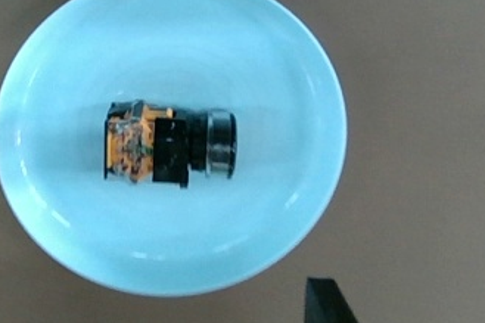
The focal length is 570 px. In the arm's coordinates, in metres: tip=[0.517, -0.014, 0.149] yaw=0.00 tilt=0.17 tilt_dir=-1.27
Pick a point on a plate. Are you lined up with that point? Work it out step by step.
Plate: pixel (170, 236)
Spot straight below the gripper: (142, 133)
Offset right in the picture ≈ 0.014 m
Offset up in the picture ≈ -0.074 m
Picture right, in the arm's axes = (cos(yaw), sin(yaw)) = (cos(0.00), sin(0.00)) = (1.000, 0.000)
Picture up, in the arm's axes = (-sin(yaw), cos(yaw)) = (0.000, 1.000)
Move = offset right × picture right + offset up × picture up = 0.014 × (1.000, 0.000) + (-0.074) × (0.000, 1.000) = (0.014, -0.074) m
Goal = tip + move = (0.517, -0.014) + (0.014, -0.074) = (0.531, -0.088) m
Length of the move = √(0.014² + (-0.074)²) = 0.075 m
Lined up (within 0.02 m)? 0.075 ≥ 0.02, so no
